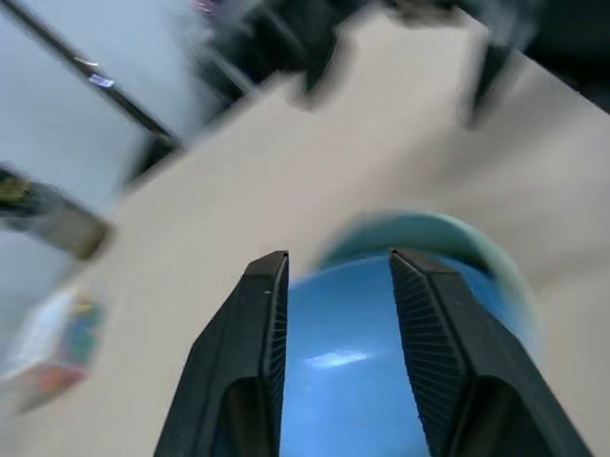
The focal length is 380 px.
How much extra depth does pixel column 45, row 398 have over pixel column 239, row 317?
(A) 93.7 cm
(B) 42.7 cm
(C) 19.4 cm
B
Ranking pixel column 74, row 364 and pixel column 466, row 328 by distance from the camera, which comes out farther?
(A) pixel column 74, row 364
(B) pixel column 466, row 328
A
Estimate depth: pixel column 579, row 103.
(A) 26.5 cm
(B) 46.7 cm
A
